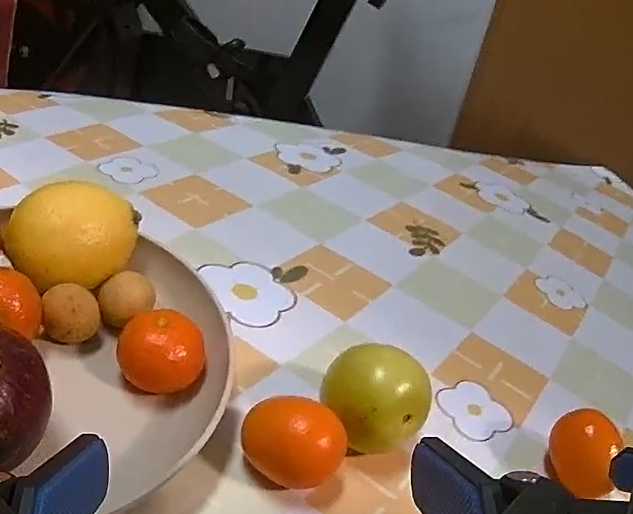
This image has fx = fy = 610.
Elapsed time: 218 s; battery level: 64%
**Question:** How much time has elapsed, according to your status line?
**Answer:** The elapsed time is 218 s.

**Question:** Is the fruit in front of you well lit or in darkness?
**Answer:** Well lit

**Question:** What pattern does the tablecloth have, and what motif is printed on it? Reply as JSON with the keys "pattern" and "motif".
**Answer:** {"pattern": "checkered", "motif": "flowers"}

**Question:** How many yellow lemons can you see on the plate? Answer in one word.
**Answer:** One

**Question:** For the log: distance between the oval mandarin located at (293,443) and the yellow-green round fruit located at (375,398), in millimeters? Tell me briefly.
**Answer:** About 39 millimetres.

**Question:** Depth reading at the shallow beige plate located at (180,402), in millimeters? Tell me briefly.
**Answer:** 243 millimetres, roughly.

